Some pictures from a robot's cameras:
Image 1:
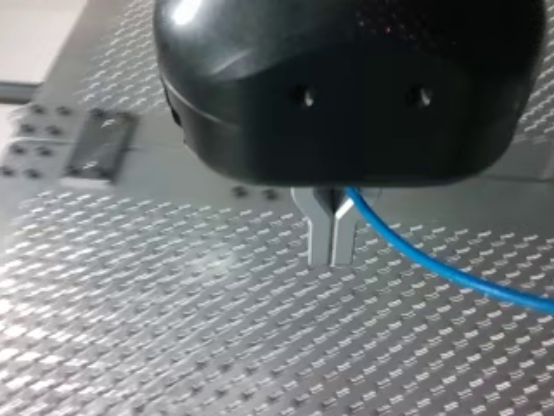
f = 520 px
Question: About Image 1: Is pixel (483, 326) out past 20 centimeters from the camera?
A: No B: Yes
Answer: B: Yes

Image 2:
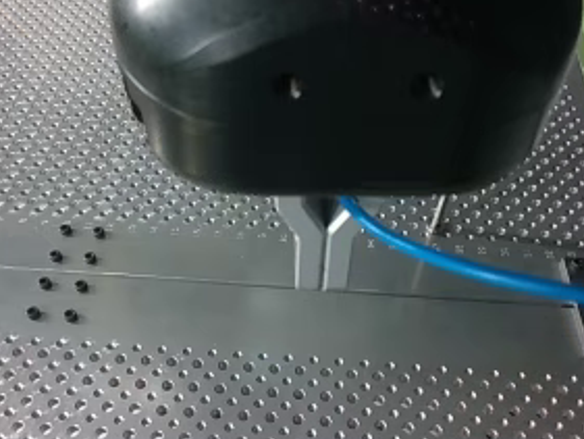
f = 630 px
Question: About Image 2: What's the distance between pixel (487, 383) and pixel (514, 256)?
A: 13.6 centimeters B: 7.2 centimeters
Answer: A: 13.6 centimeters

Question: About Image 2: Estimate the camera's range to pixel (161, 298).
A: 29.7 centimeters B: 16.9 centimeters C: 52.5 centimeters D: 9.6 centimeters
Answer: C: 52.5 centimeters

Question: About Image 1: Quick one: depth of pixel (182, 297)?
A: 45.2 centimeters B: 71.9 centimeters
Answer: A: 45.2 centimeters

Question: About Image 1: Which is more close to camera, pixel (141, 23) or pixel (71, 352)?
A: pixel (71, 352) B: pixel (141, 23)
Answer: A: pixel (71, 352)

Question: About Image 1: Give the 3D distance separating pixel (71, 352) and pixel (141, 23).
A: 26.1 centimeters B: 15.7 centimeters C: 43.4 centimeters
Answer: C: 43.4 centimeters

